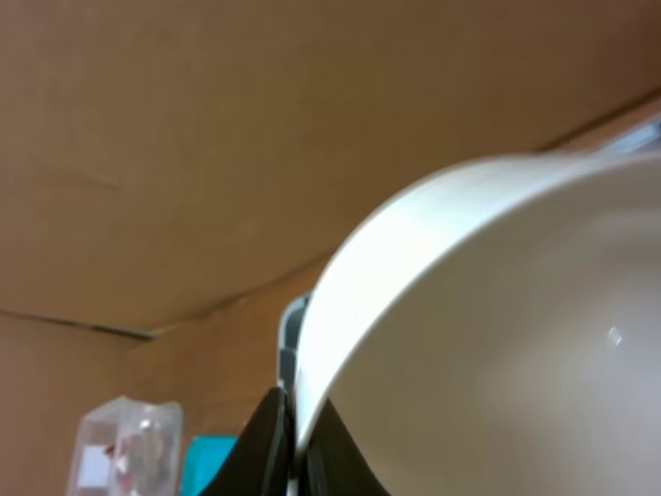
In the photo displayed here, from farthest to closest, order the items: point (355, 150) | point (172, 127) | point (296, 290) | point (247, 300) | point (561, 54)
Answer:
point (247, 300) > point (296, 290) > point (355, 150) > point (172, 127) > point (561, 54)

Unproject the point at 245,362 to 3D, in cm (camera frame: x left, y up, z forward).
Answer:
(12.5, -16.8, 66.4)

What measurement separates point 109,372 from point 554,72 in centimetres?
117.1

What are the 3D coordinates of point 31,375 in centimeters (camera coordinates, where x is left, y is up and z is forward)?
(69.2, -29.6, 100.2)

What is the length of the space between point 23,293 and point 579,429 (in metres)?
0.898

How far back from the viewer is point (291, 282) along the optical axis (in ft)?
2.069

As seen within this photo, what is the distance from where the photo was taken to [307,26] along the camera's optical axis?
0.860ft

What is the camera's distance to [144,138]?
0.359 metres

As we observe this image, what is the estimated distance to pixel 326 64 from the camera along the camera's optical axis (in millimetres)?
289

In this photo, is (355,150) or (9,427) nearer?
(355,150)

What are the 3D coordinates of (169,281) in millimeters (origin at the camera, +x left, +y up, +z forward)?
(247, -51, 684)

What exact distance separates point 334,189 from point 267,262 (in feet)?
0.691

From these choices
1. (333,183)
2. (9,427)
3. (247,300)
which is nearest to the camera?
(333,183)

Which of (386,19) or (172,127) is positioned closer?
(386,19)

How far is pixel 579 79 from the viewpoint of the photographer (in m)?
0.303

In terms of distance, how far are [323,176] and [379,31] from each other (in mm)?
159

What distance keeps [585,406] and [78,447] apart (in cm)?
109.6

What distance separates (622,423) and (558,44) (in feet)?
0.750

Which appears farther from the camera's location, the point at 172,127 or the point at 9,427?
the point at 9,427

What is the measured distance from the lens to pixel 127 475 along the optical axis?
724 mm

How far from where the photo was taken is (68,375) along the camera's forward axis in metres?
1.059

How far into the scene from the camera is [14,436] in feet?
3.117

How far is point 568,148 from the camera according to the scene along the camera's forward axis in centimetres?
36.5
